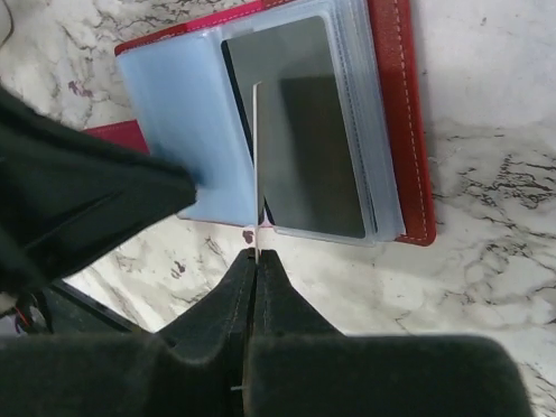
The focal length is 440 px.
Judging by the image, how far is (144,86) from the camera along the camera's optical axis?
21.3 centimetres

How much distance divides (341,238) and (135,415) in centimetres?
15.5

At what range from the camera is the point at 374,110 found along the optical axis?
0.16 meters

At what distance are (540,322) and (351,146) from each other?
10.0 centimetres

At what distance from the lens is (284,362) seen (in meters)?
0.03

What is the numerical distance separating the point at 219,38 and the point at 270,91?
0.104 feet

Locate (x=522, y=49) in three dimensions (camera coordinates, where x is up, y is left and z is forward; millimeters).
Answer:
(48, -74, 131)

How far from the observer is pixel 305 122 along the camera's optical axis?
0.17m

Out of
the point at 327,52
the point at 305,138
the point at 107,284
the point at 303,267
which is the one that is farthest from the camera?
the point at 107,284

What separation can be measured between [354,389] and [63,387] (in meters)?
0.02

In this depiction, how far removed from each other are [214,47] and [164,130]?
6.0cm

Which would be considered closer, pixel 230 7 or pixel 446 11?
pixel 446 11

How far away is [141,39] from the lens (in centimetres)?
22.3

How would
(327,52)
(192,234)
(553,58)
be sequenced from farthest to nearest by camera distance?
(192,234) → (327,52) → (553,58)

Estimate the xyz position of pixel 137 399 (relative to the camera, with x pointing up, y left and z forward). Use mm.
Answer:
(-14, 11, 33)

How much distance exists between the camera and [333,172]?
170 mm

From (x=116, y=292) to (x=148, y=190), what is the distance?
0.676 feet

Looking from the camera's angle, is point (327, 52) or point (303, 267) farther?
point (303, 267)

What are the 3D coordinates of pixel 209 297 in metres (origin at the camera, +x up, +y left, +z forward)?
(-0.020, 0.016, 0.100)

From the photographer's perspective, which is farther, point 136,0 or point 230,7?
point 136,0

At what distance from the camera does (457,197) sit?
0.540ft

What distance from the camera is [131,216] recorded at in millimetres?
214

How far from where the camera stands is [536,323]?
168mm
